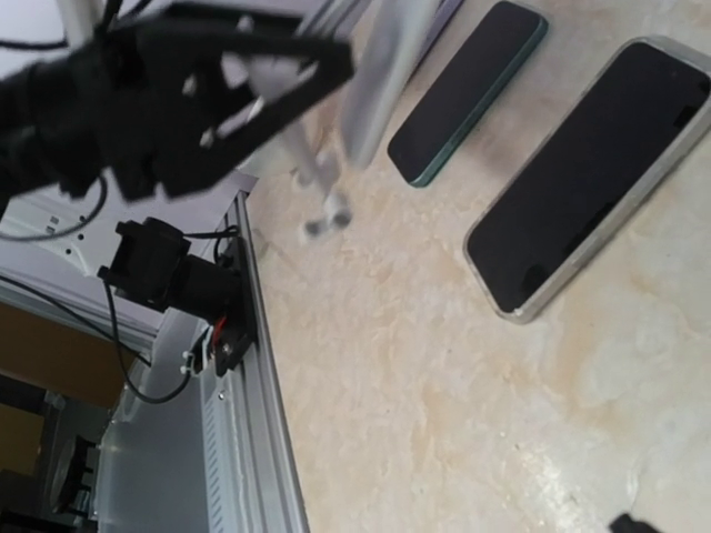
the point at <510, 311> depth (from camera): 27 cm
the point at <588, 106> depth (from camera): 27 cm
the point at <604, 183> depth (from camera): 25 cm
